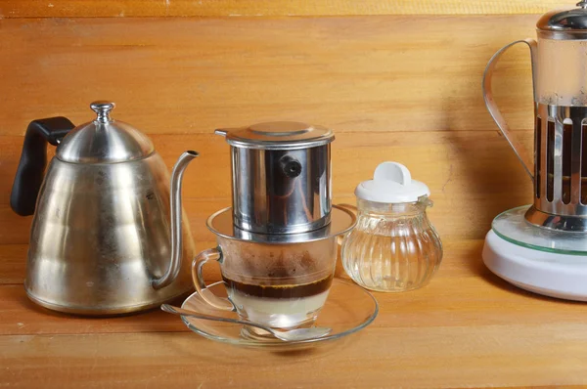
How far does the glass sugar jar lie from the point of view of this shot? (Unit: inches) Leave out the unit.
37.2
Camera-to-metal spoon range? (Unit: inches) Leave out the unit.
32.7
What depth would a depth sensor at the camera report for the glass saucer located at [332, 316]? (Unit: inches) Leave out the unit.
35.0
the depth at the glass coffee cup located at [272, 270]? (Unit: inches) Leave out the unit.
33.2
